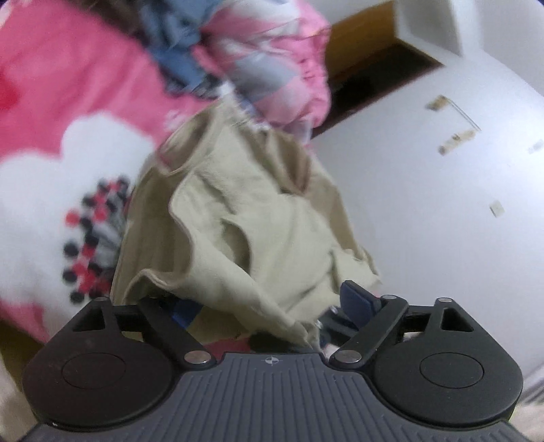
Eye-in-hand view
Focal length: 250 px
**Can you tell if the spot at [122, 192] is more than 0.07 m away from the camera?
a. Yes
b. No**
a.

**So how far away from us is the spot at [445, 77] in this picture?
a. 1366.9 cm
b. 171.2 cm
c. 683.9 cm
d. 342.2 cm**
b.

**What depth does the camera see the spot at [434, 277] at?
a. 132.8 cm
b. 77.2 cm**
a.

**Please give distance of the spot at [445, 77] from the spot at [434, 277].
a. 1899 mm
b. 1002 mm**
a.

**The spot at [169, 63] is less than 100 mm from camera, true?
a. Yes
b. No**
b.

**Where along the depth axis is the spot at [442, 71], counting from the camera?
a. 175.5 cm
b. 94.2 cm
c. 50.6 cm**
a.

